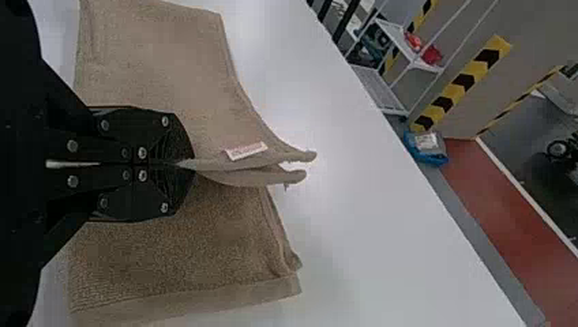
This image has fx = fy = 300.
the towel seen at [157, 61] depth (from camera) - 35 centimetres
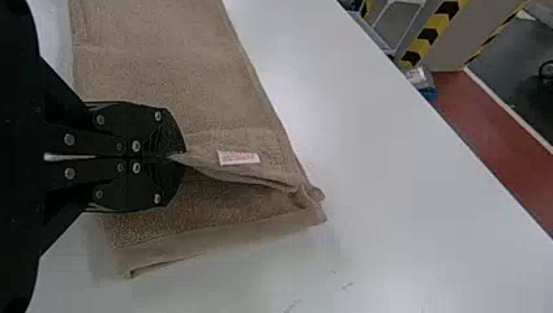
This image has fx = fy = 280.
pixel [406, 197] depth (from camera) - 30 centimetres
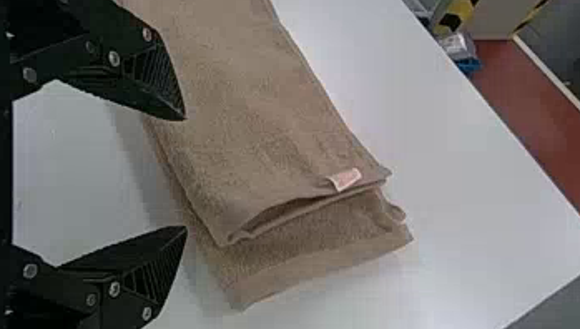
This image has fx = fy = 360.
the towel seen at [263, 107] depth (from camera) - 34 centimetres
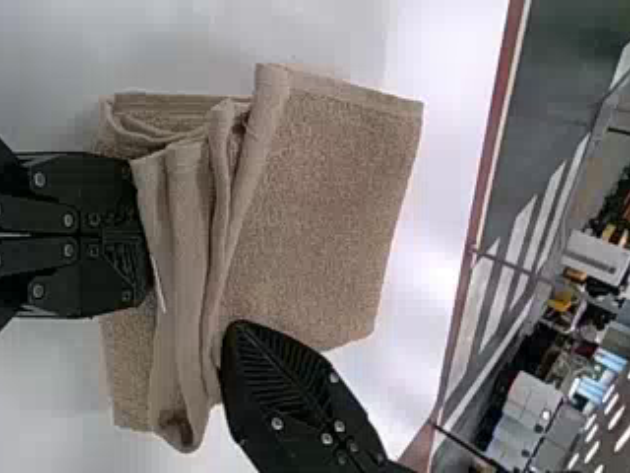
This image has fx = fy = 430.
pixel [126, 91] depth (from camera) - 18 centimetres
